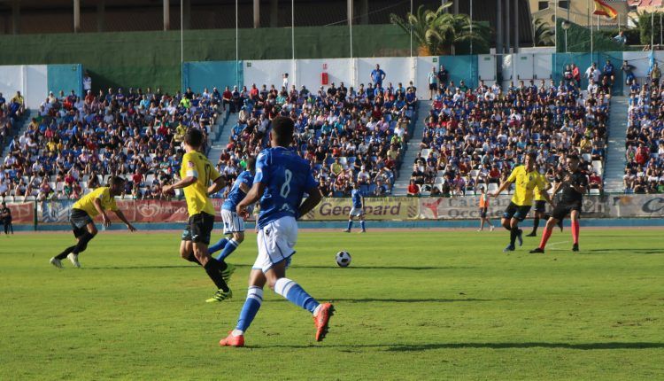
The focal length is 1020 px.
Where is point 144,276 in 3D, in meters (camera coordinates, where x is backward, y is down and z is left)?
(-18.22, 1.52, 3.34)

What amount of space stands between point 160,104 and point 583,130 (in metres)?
22.7

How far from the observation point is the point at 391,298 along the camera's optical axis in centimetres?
1387

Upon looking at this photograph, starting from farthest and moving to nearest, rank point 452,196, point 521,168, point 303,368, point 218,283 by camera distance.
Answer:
point 452,196 > point 521,168 > point 218,283 > point 303,368

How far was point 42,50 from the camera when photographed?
205 feet

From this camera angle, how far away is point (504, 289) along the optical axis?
48.5 ft

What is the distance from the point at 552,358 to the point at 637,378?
103 cm

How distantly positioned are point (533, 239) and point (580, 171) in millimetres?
6404

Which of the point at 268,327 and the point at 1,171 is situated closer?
the point at 268,327

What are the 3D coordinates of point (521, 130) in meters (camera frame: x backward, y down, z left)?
(-47.72, -2.79, -8.82)

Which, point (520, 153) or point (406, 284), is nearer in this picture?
point (406, 284)

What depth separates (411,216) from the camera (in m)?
43.0

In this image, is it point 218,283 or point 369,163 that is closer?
point 218,283

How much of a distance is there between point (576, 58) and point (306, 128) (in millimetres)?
15165

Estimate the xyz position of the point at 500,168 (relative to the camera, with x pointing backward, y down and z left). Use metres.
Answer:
(-45.03, -0.95, -7.43)

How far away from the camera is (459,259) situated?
71.3 ft

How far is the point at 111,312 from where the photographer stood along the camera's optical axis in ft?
41.0

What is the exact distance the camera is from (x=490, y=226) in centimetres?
3922

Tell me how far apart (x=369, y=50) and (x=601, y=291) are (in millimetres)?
45665

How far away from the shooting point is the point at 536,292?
1420cm

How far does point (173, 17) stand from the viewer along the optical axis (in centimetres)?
6806

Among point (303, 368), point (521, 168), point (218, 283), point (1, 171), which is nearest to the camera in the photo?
point (303, 368)

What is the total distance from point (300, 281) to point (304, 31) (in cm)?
4424
